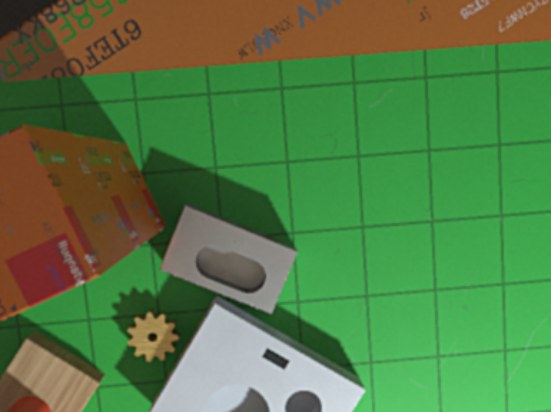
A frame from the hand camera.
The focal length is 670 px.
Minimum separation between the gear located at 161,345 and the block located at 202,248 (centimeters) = 2.8 centimeters
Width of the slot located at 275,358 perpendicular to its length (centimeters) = 0.7 centimeters
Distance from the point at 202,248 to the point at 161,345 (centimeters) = 7.0 centimeters
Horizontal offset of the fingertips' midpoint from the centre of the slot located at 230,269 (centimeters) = 1.9 centimeters
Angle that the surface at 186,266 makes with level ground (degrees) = 0°
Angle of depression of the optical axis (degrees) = 86°
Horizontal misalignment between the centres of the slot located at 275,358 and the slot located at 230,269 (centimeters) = 6.2 centimeters
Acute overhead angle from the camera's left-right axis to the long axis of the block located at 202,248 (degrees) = 23°
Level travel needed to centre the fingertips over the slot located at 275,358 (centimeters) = 5.3 centimeters
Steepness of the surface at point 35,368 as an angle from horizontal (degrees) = 0°
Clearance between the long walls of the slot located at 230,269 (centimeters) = 2.1 centimeters
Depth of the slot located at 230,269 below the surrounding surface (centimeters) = 1.8 centimeters
